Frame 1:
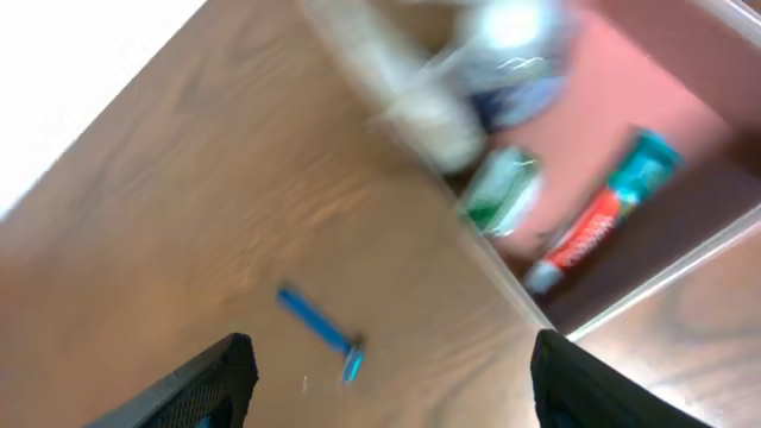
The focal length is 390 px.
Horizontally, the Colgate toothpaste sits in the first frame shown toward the right.
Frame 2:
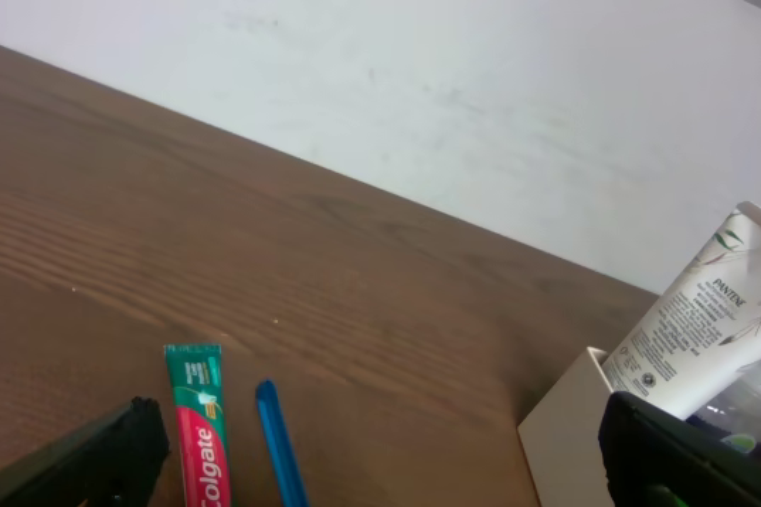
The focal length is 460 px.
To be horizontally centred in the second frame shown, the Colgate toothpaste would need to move right.
